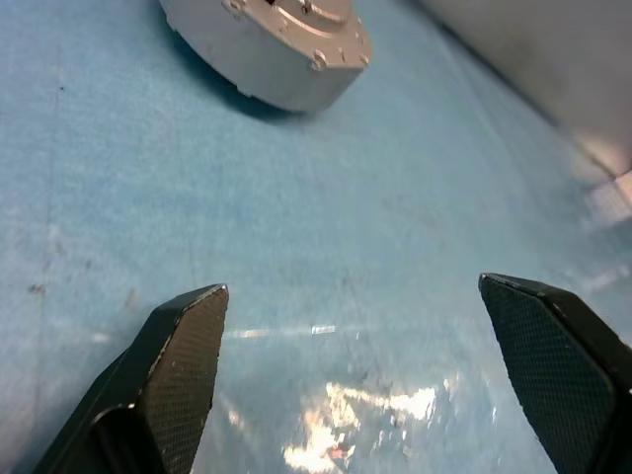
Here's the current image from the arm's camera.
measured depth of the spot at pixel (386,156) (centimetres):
20.6
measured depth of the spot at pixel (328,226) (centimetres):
15.3
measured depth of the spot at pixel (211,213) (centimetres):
12.2
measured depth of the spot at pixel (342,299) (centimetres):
14.0
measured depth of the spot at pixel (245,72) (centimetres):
14.7
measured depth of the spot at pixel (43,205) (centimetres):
9.4
